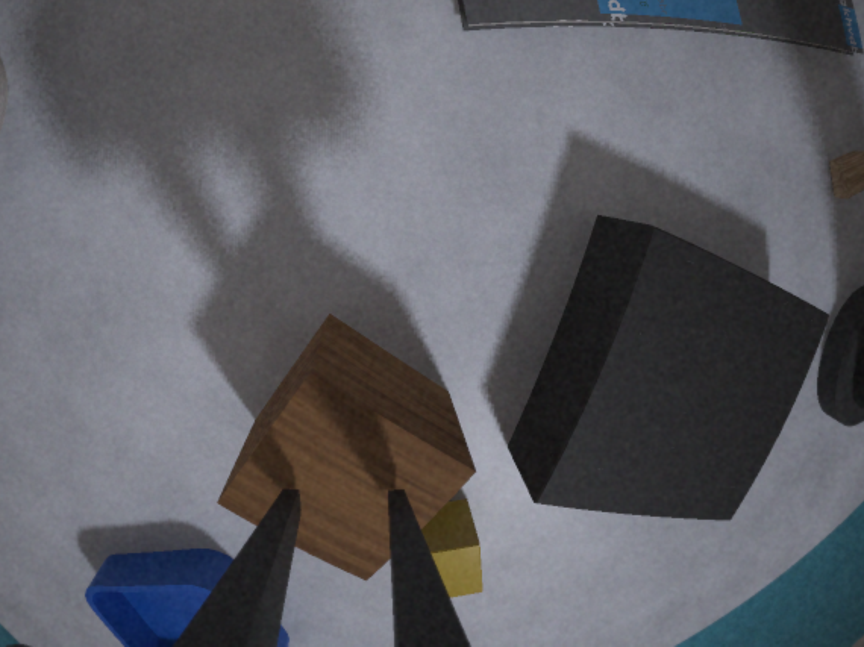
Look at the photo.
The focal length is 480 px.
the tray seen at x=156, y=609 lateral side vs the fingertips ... left
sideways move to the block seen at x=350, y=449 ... 2 mm right
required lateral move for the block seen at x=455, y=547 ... right
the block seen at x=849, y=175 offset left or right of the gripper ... 259 mm right
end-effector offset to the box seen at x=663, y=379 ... 112 mm right / 28 mm up / 19 mm forward
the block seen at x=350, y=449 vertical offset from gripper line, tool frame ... 16 mm up
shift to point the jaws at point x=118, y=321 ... 101 mm left / 40 mm up
